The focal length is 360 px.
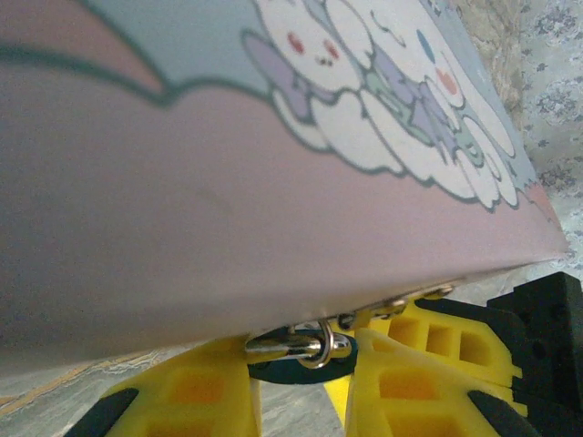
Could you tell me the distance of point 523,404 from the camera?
11.5cm

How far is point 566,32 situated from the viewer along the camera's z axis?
519 millimetres

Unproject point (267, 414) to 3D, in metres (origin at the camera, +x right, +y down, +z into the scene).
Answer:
(-0.015, 0.100, 0.180)

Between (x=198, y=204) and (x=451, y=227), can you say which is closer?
(x=198, y=204)

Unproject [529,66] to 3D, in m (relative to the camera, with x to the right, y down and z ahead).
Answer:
(0.368, -0.240, 0.556)

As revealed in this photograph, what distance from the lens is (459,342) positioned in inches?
4.84

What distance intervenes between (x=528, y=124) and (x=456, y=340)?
586mm

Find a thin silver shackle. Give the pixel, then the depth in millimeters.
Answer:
(314, 350), 79 millimeters

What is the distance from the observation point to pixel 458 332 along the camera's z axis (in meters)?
0.12

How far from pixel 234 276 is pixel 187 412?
32 millimetres

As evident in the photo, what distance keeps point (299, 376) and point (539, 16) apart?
2.218ft

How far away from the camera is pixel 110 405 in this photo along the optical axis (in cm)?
5.8

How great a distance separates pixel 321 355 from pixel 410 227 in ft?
0.12

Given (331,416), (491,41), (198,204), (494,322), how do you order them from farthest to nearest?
(491,41) > (331,416) > (494,322) > (198,204)

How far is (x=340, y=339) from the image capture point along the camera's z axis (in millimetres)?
83

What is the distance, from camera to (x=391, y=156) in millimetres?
67

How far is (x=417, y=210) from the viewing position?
0.220 ft

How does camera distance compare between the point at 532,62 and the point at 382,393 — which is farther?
the point at 532,62
